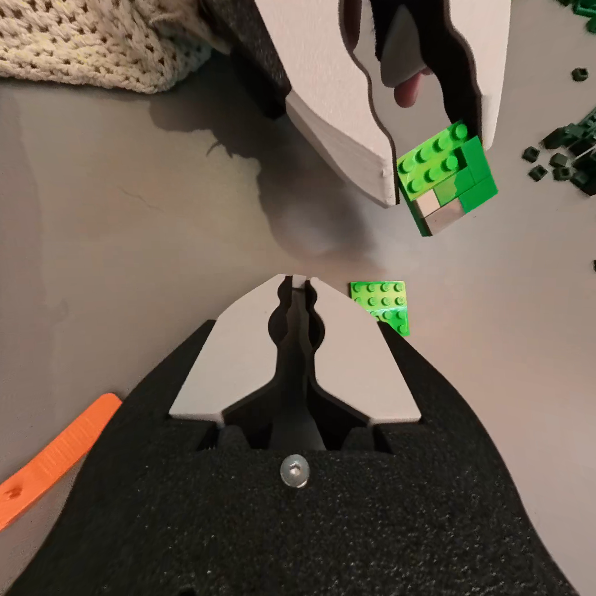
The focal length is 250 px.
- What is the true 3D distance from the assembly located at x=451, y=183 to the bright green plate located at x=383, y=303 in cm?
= 6.8
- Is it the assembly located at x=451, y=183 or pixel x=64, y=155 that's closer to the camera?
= assembly located at x=451, y=183
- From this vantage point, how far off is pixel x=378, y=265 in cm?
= 15.2
